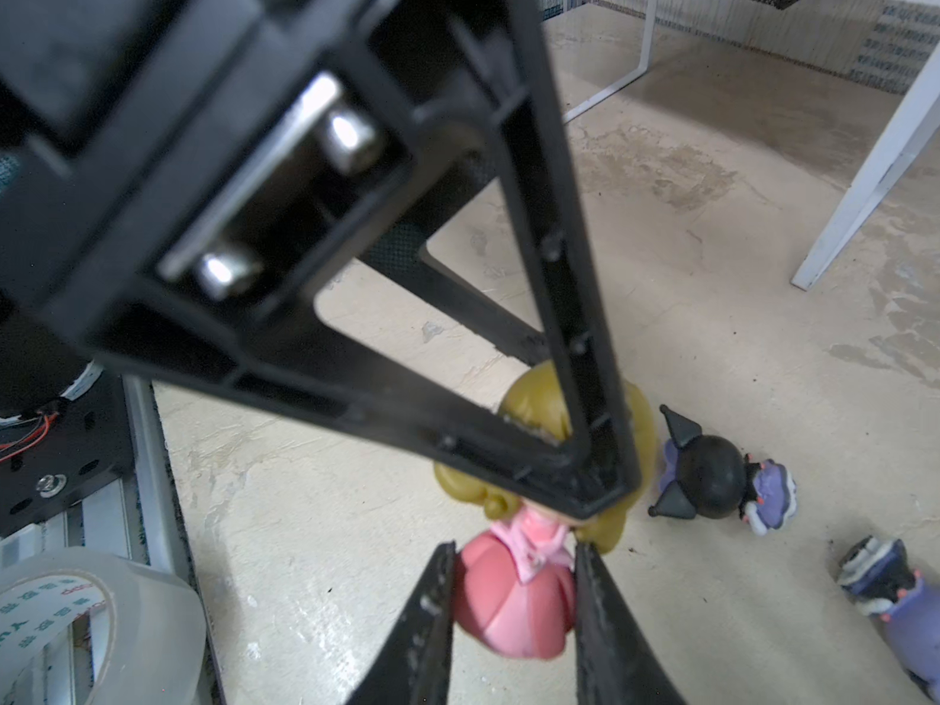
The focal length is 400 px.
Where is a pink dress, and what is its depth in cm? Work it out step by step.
Pixel: (515, 590)
Opposite edges: (455, 579), (574, 584)
Span in the image = √((574 - 455)² + (584 - 579)²) = 119 px
True span ≈ 2.4 cm
Depth = focal length × true span / span in the image = 400 × 2.4 / 119 = 8.1 cm
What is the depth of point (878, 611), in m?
0.17
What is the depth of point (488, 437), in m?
0.07
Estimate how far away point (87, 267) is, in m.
0.04
